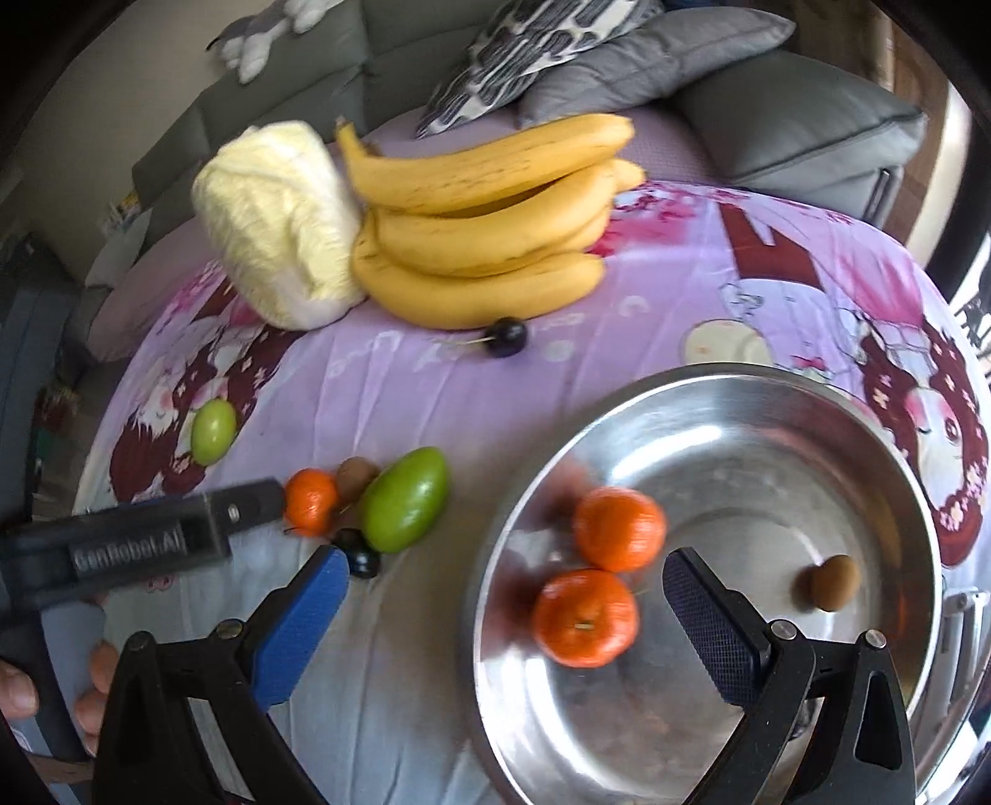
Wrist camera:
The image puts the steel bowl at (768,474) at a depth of 6 inches.
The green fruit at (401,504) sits 6 inches from the camera.
